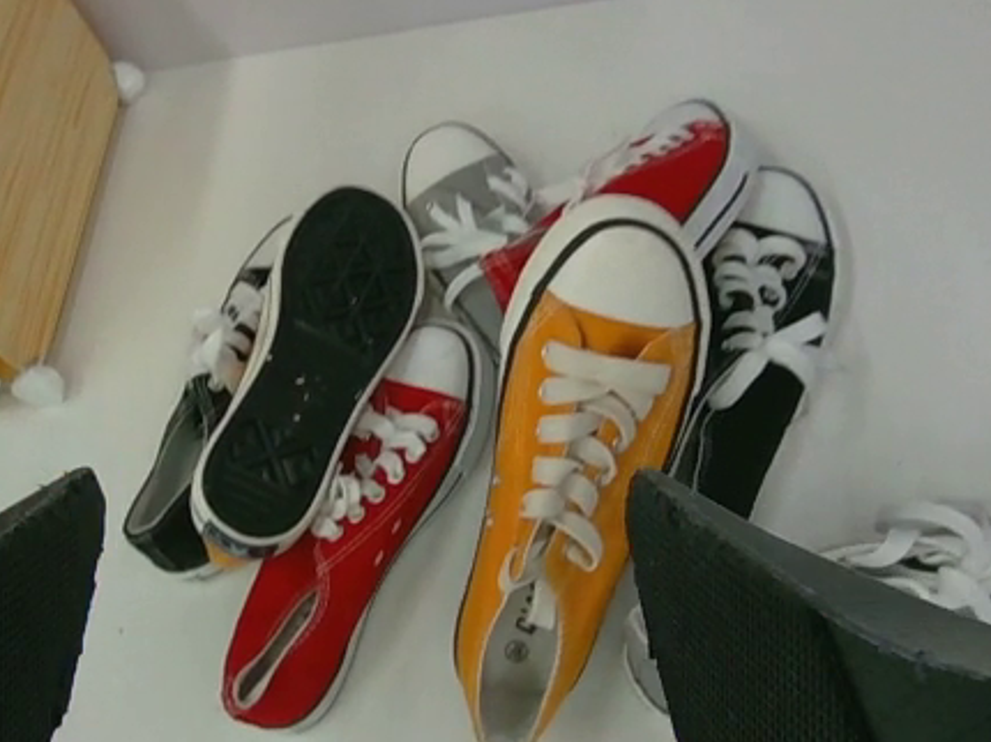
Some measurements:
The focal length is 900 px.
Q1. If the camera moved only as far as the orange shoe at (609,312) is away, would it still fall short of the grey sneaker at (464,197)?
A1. yes

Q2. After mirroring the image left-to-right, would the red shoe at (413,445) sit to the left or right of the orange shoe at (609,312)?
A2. right

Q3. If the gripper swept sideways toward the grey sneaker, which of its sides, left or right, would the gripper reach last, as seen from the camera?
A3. right

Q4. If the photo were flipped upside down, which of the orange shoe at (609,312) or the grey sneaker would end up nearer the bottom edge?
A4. the grey sneaker

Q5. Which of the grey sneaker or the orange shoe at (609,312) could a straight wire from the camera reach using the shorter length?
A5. the orange shoe

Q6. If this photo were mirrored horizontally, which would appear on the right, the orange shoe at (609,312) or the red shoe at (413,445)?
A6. the red shoe

